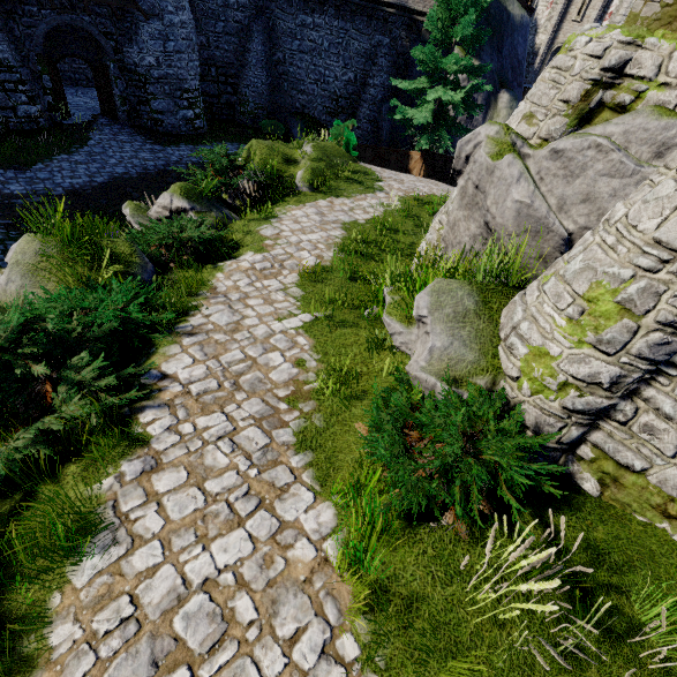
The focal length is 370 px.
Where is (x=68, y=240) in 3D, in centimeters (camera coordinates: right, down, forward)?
(-503, -183, 713)

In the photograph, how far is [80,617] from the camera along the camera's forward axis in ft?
9.30

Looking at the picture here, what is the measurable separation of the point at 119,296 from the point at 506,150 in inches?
259

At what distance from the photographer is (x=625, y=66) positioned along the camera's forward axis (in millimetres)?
5741

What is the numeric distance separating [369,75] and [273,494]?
2676 centimetres

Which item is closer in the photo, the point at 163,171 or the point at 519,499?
the point at 519,499

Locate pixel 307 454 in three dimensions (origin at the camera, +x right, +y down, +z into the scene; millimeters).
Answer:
(-366, 1400, 4408)

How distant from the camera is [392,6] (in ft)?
69.5

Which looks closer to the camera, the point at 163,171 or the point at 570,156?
the point at 570,156

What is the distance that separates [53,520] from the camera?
3.52 meters

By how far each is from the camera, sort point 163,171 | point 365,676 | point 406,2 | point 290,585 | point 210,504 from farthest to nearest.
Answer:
point 406,2, point 163,171, point 210,504, point 290,585, point 365,676

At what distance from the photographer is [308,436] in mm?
4670

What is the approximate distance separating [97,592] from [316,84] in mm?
29071

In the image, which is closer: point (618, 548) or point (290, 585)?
point (290, 585)

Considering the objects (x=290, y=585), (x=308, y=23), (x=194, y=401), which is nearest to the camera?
(x=290, y=585)

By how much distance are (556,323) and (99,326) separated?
608cm

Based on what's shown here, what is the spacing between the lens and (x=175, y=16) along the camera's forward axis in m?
19.7

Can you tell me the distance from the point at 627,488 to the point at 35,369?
7006 millimetres

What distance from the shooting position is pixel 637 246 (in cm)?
361

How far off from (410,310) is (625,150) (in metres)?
3.62

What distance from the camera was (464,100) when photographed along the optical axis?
1841 centimetres

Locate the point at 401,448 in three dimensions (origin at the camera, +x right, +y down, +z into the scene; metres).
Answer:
(0.69, 1.19, 3.94)

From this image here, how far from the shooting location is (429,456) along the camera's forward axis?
11.8 ft
